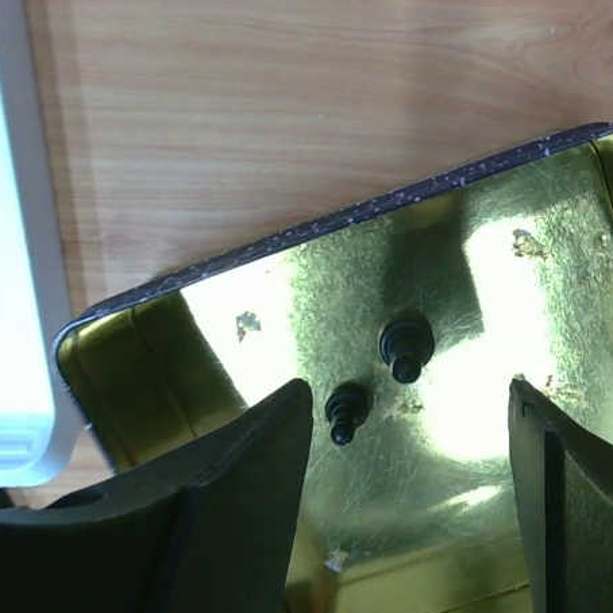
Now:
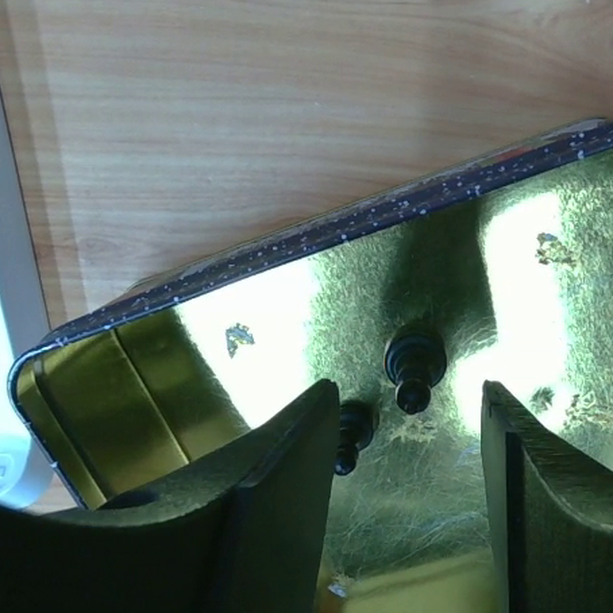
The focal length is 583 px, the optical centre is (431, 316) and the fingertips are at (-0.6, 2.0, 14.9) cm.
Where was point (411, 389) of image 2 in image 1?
[404, 362]
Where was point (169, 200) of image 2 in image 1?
[187, 200]
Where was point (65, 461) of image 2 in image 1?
[98, 425]
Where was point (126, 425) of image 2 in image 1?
[145, 400]
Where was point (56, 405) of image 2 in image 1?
[88, 376]
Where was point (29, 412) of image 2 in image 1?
[68, 378]
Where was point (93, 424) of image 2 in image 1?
[119, 396]
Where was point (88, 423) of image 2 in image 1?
[114, 394]
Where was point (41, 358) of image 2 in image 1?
[78, 330]
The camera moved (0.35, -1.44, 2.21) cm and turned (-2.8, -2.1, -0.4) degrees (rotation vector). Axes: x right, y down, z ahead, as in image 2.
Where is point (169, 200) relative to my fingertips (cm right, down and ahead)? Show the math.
Same point in image 1: (187, 200)
Lens distortion: small
Corrected for the turn = (187, 200) rotated by (2.8, 2.1, 0.4) degrees = (210, 170)
Shift in x = 210 − 169 = 41 px
Pixels from centre = 210 − 431 = -221 px
Depth = (focal length × move right − pixels from centre × move ahead) ÷ shift = (583 × 0.35 − (-221) × 2.21) ÷ 41 = (204.05 − (-488.41)) ÷ 41 = 692.46 ÷ 41 = 16.9 cm
Right of the camera = (x − centre x) × depth ÷ focal length = (169 − 431) × 16.9 ÷ 583 = -7.6 cm
Down from the camera = (y − centre y) × depth ÷ focal length = (200 − 316) × 16.9 ÷ 583 = -3.4 cm
From the fingertips = (right, down, depth) − fingertips = (-7.6, -3.4, 16.9) − (-0.6, 2.0, 14.9) = (-7.0, -5.4, 2.0) cm
Would closing now pinch that exact spot? no
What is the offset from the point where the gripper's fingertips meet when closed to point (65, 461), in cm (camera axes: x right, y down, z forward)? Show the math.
Same point in image 1: (98, 425)
Lens distortion: small
Corrected for the turn = (98, 425) rotated by (2.8, 2.1, 0.4) degrees = (128, 392)
Shift in y = 392 − 461 = -69 px
Pixels from centre = 392 − 316 = 76 px
Depth = (focal length × move down − pixels from centre × move ahead) ÷ shift = (583 × (-1.44) − 76 × 2.21) ÷ (-69) = (-839.52 − 167.96) ÷ (-69) = -1007.48 ÷ (-69) = 14.6 cm
Right of the camera ≈ -9.3 cm
Down from the camera ≈ 3.7 cm
From the fingertips = (right, down, depth) − fingertips = (-9.3, 3.7, 14.6) − (-0.6, 2.0, 14.9) = (-8.7, 1.7, -0.3) cm
Would closing now pinch that exact spot? no
